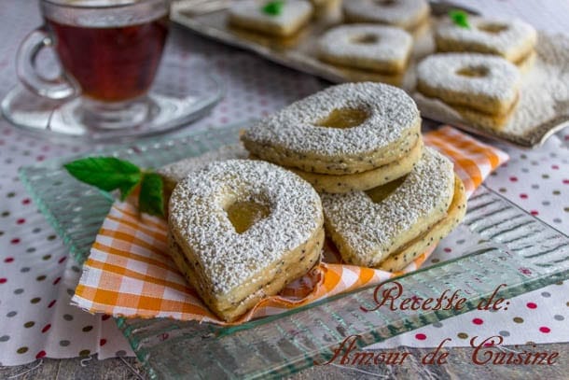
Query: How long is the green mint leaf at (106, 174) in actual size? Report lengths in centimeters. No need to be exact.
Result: Roughly 3 cm.
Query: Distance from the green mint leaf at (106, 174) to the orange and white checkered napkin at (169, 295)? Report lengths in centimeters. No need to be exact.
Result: Roughly 8 cm.
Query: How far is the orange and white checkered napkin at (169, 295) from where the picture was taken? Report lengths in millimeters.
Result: Roughly 359 mm.
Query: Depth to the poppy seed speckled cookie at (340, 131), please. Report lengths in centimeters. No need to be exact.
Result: Roughly 39 cm.
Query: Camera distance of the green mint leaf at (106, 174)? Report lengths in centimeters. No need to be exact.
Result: Roughly 42 cm.
